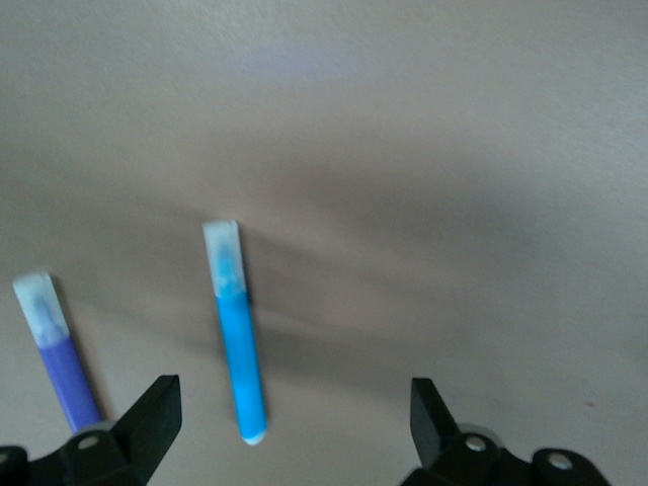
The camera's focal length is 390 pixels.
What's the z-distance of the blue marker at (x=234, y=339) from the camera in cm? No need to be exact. approximately 20 cm
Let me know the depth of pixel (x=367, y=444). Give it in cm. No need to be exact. approximately 24 cm
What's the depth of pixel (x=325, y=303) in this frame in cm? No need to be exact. approximately 20 cm
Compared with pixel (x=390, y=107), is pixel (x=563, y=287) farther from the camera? yes
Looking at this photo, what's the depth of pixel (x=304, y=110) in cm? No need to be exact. approximately 17 cm
